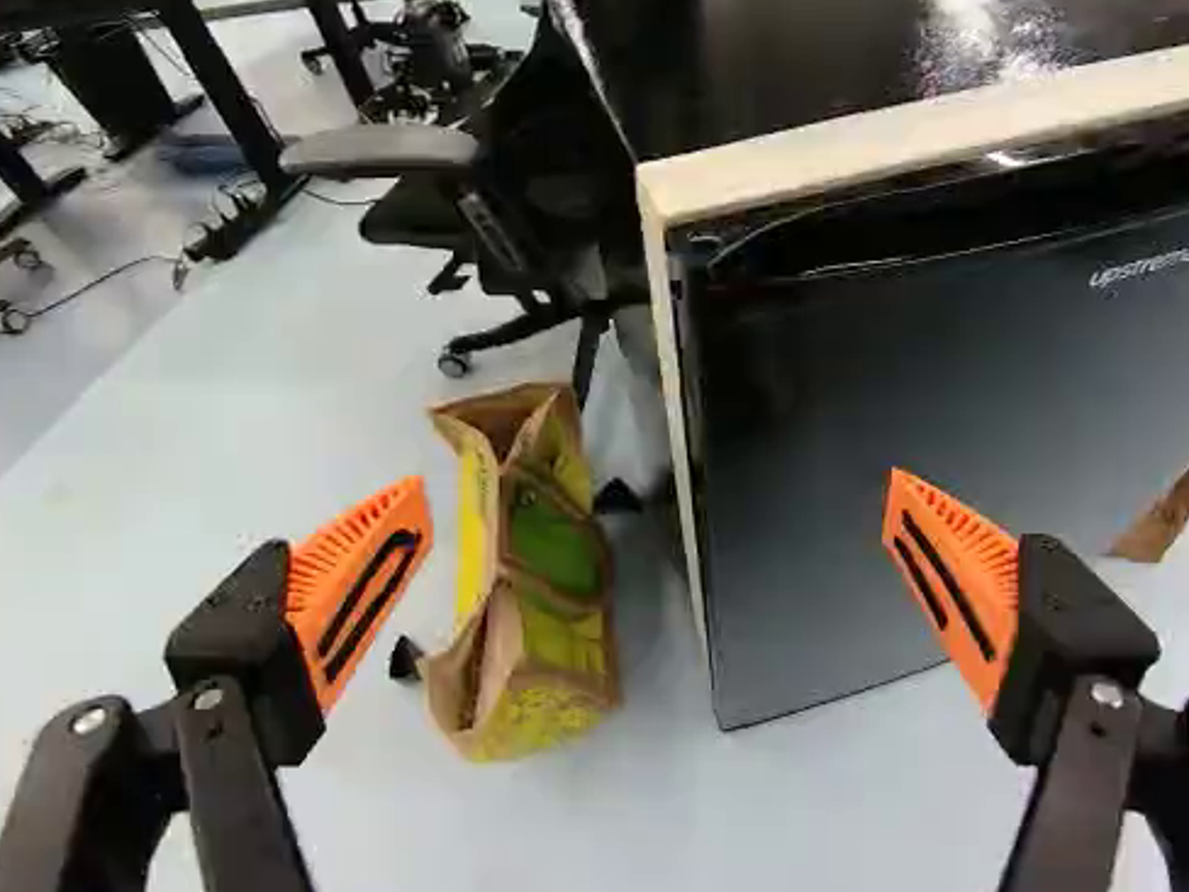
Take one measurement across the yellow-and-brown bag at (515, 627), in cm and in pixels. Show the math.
Physical span: about 46.3 cm
Opposite edges: (502, 394), (523, 754)
Span in pixels = sqrt((523 - 502)^2 + (754 - 394)^2) = 361 px
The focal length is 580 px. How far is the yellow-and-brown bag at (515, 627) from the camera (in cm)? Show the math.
Depth = focal length * physical span / span in pixels = 580 * 46.3 / 361 = 74.4 cm
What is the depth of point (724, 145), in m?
0.274
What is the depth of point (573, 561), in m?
0.844
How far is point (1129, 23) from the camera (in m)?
0.325
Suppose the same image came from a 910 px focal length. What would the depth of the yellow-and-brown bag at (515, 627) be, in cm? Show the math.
Depth = focal length * physical span / span in pixels = 910 * 46.3 / 361 = 116.7 cm
